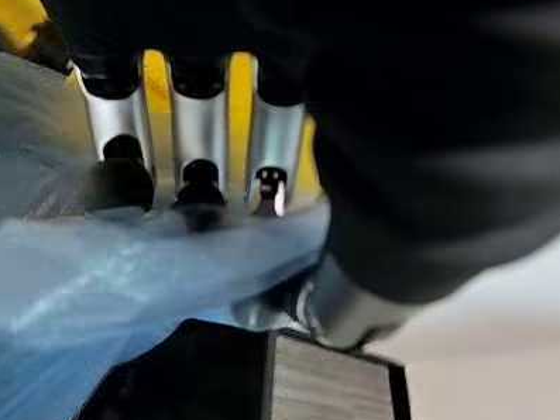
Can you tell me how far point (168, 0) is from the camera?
7.6 cm

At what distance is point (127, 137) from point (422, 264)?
0.103m

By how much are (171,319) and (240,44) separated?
0.240ft

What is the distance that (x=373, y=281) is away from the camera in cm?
8.5

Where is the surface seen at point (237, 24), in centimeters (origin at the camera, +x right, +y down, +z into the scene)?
(-0.7, -3.1, 7.8)

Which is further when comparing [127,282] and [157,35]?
[127,282]

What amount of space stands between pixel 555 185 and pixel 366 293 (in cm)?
4.0

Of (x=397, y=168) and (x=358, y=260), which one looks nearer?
(x=397, y=168)

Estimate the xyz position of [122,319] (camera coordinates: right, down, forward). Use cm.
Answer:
(-4.3, 3.0, 11.7)

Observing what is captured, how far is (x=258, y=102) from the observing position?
116 millimetres

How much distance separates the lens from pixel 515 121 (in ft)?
0.174

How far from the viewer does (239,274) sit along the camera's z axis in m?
0.114

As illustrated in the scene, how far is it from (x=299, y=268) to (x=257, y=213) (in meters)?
0.028

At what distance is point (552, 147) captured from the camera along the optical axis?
2.12 inches

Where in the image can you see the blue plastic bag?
(26, 296)

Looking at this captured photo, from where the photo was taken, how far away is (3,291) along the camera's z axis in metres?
0.125

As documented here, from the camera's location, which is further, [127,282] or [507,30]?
[127,282]

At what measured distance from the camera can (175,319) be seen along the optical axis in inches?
4.67
